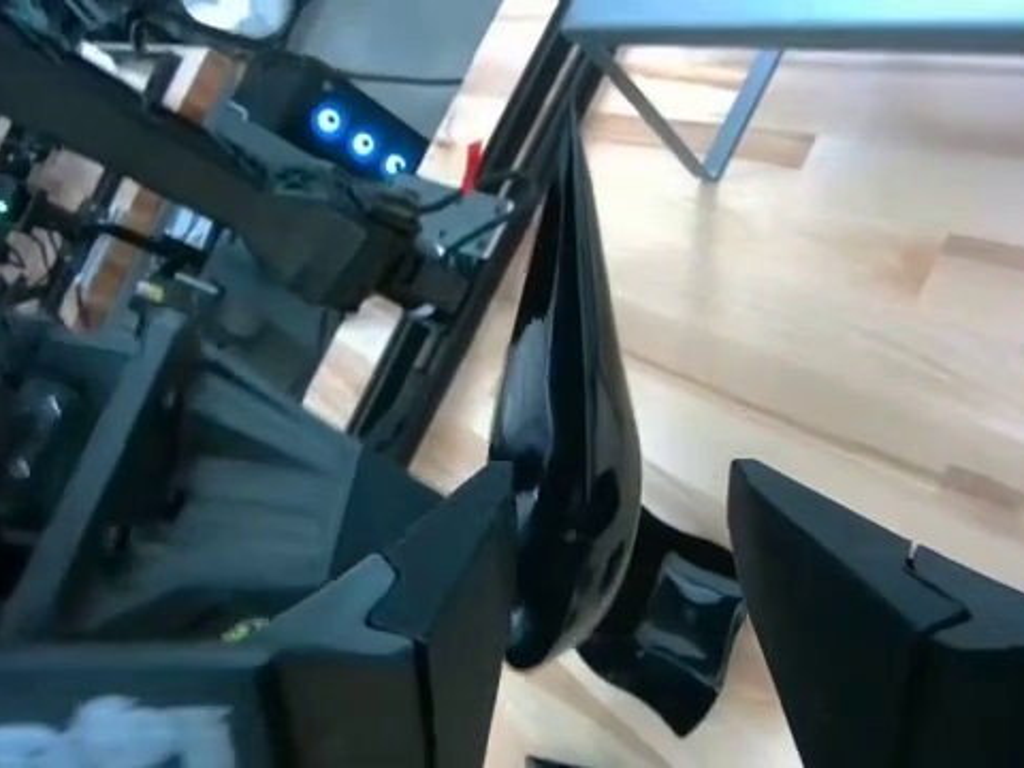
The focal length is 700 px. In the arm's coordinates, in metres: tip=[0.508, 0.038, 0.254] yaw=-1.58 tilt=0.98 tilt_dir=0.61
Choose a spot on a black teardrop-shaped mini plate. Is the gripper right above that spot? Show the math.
Black teardrop-shaped mini plate: pixel (566, 427)
Where the gripper would land: (998, 598)
Error right in the image ≈ -0.010 m
Error up in the image ≈ 0.013 m
Image right, in the arm's axes = (cos(yaw), sin(yaw)) = (cos(-1.58), sin(-1.58)) = (-0.009, -1.000)
Image up, in the arm's axes = (-sin(yaw), cos(yaw)) = (1.000, -0.009)
Move = error right · image right + error up · image up = -0.010 · (-0.009, -1.000) + 0.013 · (1.000, -0.009) = (0.013, 0.010) m
New position = tip + move = (0.508, 0.038) + (0.013, 0.010) = (0.521, 0.048) m
Distance to move = √(0.013² + 0.010²) = 0.016 m
Lined up (within 0.02 m)? 0.016 < 0.02, so yes
